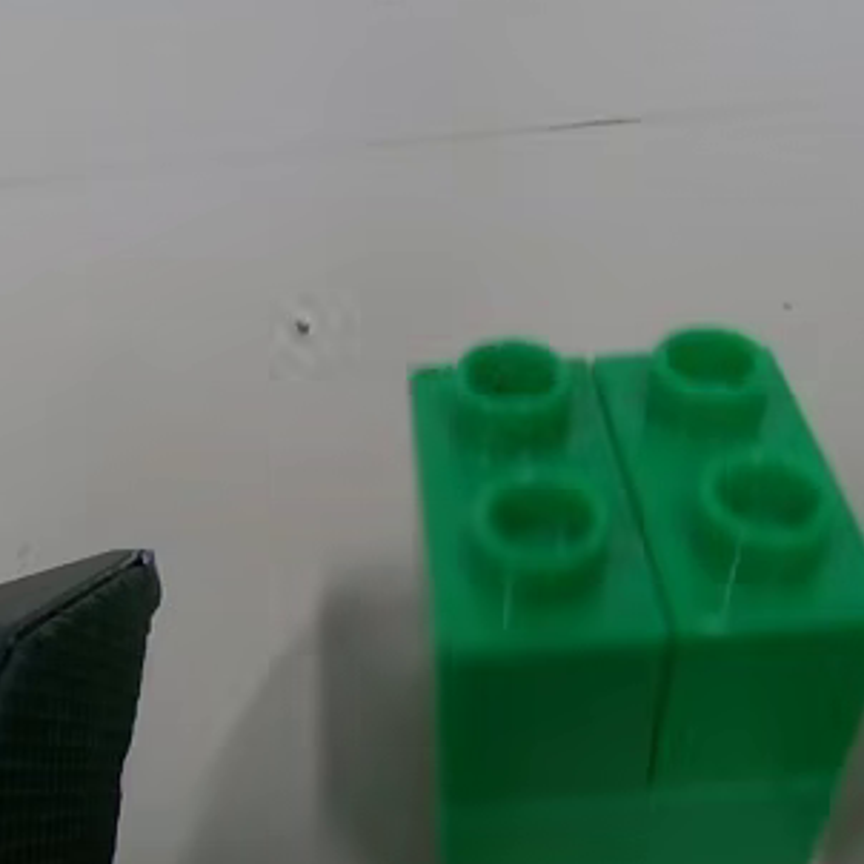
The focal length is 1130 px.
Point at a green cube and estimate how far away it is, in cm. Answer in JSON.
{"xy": [779, 602], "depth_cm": 8.2}
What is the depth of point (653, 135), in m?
0.212
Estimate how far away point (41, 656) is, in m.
0.074
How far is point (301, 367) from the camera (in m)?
0.165
